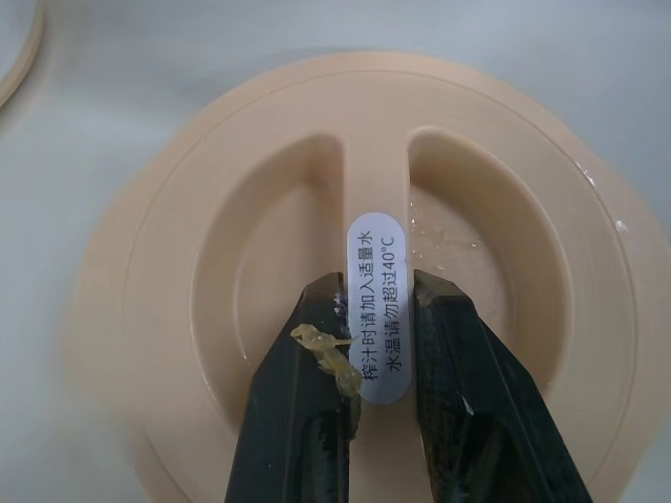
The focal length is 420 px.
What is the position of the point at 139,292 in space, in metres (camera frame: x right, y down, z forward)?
(-0.046, 0.010, 0.097)

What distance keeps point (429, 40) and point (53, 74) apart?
126mm

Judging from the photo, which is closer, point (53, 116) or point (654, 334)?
point (654, 334)

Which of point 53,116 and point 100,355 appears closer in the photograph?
point 100,355

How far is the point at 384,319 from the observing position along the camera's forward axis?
0.09m

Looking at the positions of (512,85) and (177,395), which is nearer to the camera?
(177,395)

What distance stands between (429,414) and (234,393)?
45mm

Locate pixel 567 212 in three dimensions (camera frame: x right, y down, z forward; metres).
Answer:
(0.061, -0.010, 0.107)

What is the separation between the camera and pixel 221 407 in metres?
0.09

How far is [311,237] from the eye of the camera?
11.8 cm

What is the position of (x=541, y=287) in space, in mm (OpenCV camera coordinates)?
(54, 9, 106)

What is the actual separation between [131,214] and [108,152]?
2.7 cm

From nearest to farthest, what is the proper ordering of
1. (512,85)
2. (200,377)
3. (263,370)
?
(263,370)
(200,377)
(512,85)

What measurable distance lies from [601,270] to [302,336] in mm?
78

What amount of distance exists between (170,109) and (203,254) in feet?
0.17

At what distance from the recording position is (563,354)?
0.312 ft

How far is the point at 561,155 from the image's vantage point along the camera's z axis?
114mm

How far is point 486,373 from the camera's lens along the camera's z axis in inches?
2.55

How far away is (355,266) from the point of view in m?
0.09

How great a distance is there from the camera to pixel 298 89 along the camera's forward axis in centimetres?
11.9

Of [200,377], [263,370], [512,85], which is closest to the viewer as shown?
[263,370]

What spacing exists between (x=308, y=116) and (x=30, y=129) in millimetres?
93

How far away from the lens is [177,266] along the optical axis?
99 mm
